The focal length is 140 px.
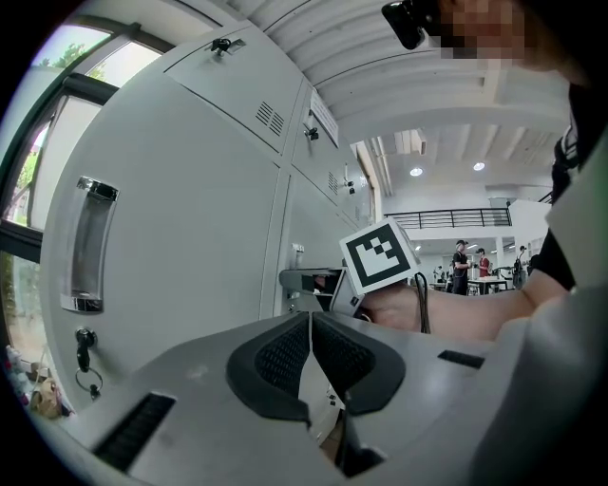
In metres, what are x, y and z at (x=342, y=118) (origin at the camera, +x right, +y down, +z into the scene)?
(0.433, -1.507, 1.380)

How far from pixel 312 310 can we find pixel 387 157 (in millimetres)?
5978

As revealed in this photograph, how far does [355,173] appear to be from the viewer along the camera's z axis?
726mm

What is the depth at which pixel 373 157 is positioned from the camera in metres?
4.307

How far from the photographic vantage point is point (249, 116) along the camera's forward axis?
7.75 inches

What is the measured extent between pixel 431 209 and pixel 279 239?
22.885 feet

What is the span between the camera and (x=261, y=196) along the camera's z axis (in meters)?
0.227

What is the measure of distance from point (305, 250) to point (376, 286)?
0.208 meters

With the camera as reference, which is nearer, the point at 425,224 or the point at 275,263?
the point at 275,263

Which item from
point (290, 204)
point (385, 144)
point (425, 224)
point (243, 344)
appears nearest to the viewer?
point (243, 344)

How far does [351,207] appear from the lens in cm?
61.2

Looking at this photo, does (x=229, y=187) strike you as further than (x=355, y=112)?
No

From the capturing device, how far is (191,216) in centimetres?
13.5

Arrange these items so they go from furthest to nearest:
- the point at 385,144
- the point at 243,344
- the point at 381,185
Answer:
the point at 381,185 → the point at 385,144 → the point at 243,344

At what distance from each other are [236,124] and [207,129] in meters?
0.059

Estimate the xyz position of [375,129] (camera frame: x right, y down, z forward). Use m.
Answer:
(0.746, -1.228, 1.222)

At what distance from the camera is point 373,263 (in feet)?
0.449

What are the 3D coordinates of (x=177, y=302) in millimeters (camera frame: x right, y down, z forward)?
(-137, 63, 116)

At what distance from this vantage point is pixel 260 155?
221 millimetres

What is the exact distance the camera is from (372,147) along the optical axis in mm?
4009

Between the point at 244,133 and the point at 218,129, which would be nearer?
the point at 218,129

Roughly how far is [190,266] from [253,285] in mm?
98

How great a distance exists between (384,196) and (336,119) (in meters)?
5.555
